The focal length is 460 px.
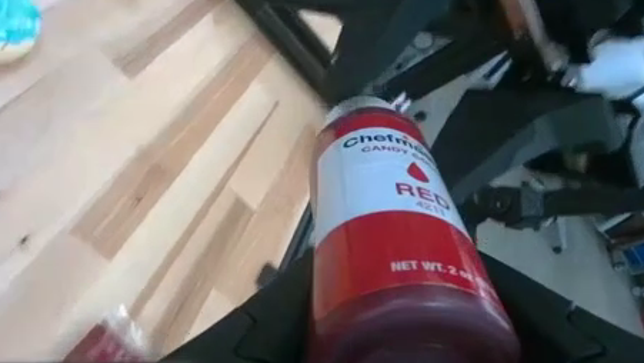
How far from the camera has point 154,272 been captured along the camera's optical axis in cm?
40.4

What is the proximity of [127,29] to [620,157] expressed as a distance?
457mm

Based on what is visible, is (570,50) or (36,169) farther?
(36,169)

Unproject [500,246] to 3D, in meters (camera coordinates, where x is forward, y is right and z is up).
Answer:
(3.206, 1.271, -0.462)

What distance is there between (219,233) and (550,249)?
412.1 cm

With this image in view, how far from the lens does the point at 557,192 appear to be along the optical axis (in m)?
0.636

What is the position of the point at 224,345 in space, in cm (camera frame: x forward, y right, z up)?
(6.2, -1.3, -2.2)

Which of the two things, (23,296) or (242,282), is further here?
(242,282)

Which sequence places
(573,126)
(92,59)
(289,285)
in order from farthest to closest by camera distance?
(92,59), (573,126), (289,285)

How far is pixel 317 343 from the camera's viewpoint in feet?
0.218

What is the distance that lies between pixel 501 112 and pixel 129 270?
1.081 ft

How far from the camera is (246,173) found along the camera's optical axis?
1.704 ft

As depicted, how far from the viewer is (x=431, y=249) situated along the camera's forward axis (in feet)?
0.236

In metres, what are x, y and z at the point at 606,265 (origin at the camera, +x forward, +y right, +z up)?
(4.983, 3.210, -0.944)

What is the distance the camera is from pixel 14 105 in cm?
37.4

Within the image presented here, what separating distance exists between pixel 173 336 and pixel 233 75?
307mm

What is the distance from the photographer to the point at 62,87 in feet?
1.332

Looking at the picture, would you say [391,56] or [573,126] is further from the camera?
[573,126]

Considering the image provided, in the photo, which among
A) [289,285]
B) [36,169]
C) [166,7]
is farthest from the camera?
[166,7]

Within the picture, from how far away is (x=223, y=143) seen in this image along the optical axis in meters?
0.514

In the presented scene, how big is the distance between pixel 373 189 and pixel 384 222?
1.1 cm

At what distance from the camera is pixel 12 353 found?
1.034 feet

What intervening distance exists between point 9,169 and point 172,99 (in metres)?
0.169
